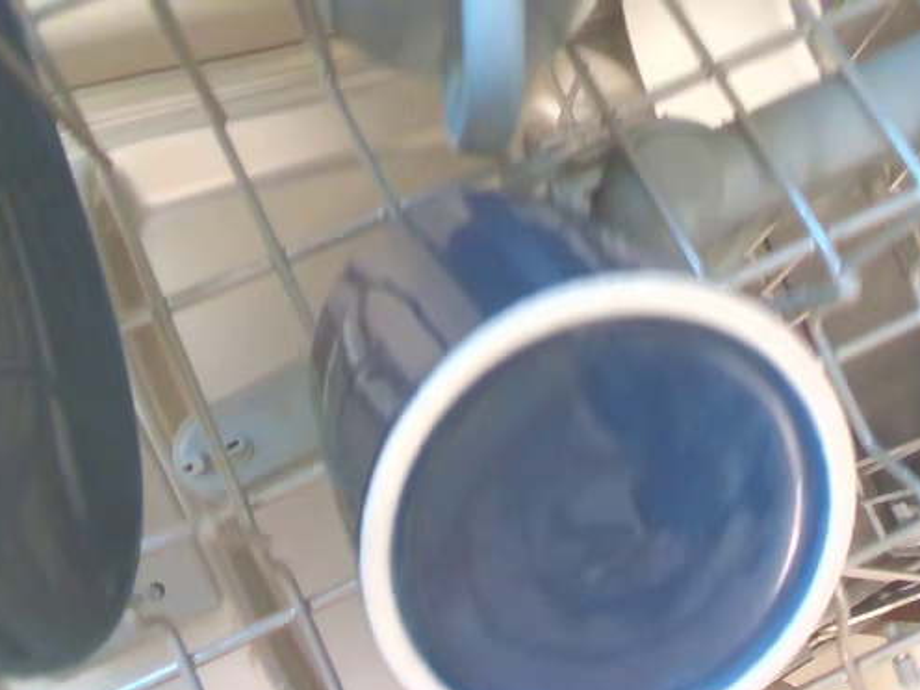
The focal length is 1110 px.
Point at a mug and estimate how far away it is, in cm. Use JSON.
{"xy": [588, 455], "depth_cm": 18.0}
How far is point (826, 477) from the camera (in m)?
0.184
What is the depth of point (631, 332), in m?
0.170
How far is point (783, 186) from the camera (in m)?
0.297
